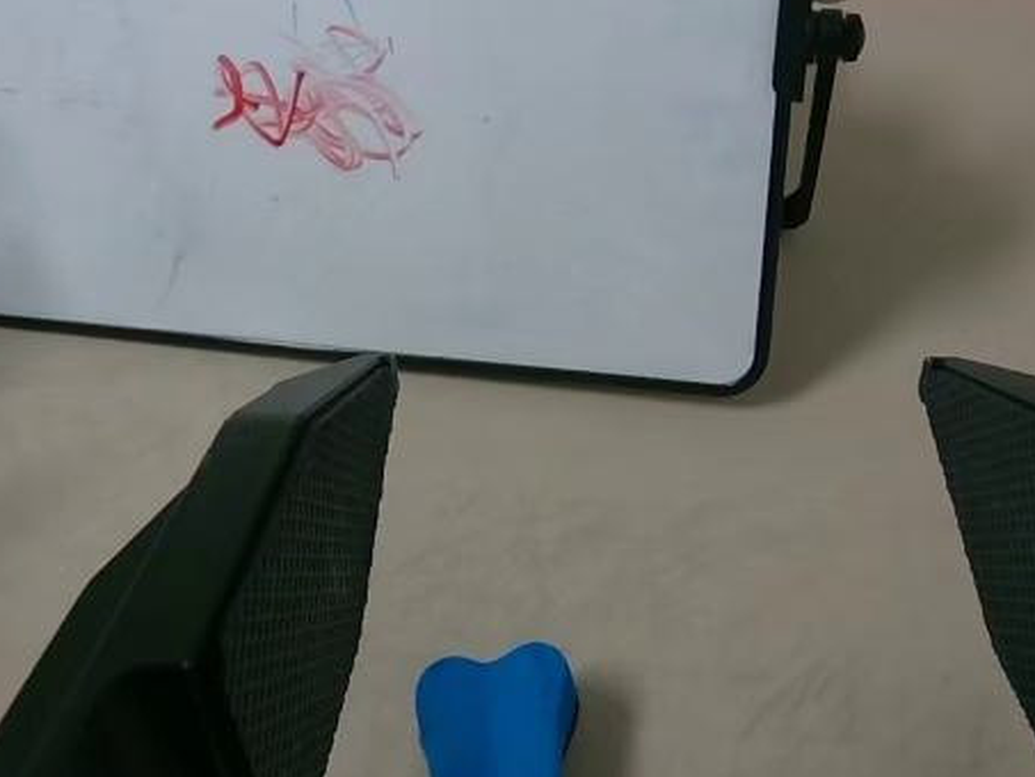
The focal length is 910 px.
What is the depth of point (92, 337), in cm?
31.5
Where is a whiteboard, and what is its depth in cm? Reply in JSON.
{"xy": [355, 46], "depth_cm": 26.5}
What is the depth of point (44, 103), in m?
0.290
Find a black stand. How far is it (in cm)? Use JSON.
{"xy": [823, 39], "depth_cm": 24.2}
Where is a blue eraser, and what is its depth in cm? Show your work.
Pixel: (496, 721)
Edge pixels: (421, 741), (567, 741)
Size in pixels = 567 - 421 = 146 px
Physical size ~ 3.1 cm
Distance = focal length * physical size / size in pixels = 910 * 3.1 / 146 = 19.3 cm
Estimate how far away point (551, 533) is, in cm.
24.7
